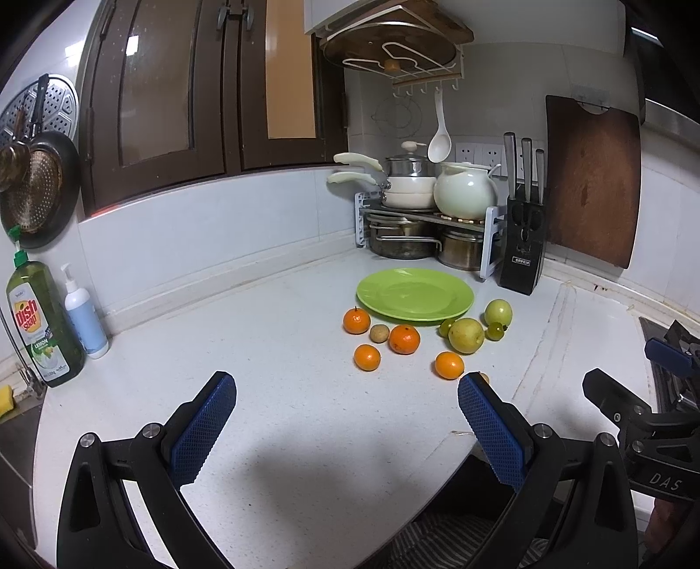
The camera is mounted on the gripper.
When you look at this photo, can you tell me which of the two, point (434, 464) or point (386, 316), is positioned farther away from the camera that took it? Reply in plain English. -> I think point (386, 316).
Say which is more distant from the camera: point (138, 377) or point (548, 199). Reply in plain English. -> Point (548, 199) is deeper.
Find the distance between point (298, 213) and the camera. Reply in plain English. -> Looks like 665mm.
